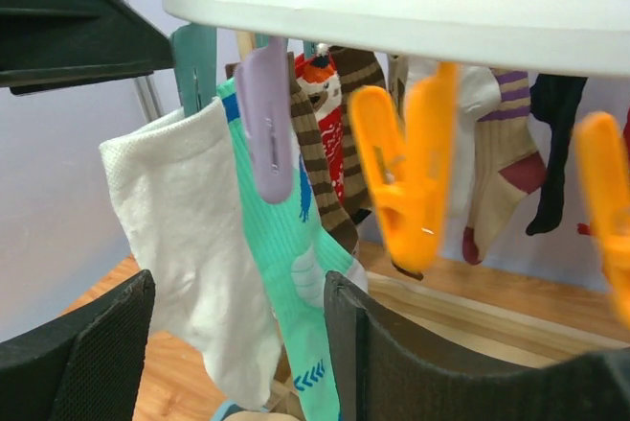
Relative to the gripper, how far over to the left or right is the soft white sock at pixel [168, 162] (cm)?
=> Just about 3.8 cm to the left.
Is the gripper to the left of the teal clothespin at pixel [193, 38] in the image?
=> Nope
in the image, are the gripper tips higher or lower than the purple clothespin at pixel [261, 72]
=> In the image, the gripper tips appear lower than the purple clothespin at pixel [261, 72].
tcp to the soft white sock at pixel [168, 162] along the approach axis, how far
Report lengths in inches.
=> 3.0 in along the approach axis.
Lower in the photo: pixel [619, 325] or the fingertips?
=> Pixel [619, 325] is lower in the photo.
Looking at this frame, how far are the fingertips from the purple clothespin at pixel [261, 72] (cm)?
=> About 7.5 cm from the purple clothespin at pixel [261, 72].
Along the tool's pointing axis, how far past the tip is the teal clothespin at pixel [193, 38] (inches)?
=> I'd say 4.1 in.
